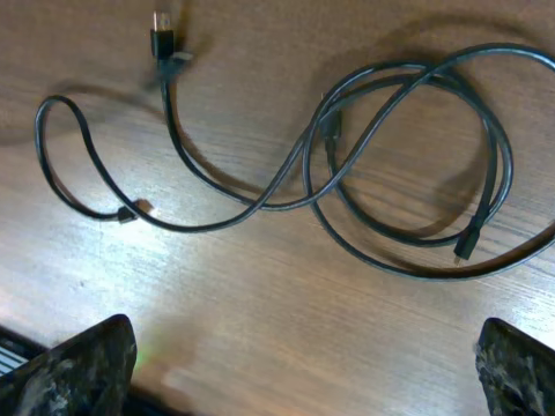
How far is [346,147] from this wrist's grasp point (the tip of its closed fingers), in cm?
19.4

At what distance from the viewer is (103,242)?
396 mm

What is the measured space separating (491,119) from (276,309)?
0.759ft

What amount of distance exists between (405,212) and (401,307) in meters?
0.082

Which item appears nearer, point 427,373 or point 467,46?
point 467,46

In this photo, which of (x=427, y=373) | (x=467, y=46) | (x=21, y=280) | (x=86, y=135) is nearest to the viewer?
(x=467, y=46)

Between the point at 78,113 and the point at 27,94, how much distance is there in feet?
0.226

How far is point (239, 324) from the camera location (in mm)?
365

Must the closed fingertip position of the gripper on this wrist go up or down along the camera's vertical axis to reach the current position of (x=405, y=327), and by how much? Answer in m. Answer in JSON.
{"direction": "down", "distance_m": 0.063}

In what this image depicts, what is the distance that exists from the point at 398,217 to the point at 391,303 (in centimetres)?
7.4

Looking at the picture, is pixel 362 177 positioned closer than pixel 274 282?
Yes

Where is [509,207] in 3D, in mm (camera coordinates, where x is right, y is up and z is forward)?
(155, 0, 238)

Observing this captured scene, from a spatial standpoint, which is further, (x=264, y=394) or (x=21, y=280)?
(x=21, y=280)

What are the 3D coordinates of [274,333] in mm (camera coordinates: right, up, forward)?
(-2, -117, 352)

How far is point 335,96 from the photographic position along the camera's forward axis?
0.255 meters

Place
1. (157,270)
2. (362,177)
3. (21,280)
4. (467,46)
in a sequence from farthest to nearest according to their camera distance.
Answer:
(21,280) > (157,270) > (362,177) > (467,46)

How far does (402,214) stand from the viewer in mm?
267

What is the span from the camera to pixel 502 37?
208 mm

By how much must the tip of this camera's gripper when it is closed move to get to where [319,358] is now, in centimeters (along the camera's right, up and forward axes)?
(3.2, -10.4, 24.8)

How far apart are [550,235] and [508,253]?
29mm

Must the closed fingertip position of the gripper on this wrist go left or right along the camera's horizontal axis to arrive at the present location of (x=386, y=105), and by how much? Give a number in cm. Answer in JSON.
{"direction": "right", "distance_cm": 6.3}

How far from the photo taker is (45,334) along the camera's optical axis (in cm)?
49.9

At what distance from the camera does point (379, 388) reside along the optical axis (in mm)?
329

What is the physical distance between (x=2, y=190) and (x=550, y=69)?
1.674 feet

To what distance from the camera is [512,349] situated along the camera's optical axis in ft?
0.248

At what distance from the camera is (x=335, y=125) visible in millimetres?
260

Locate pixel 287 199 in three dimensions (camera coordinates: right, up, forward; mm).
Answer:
(8, 7, 299)
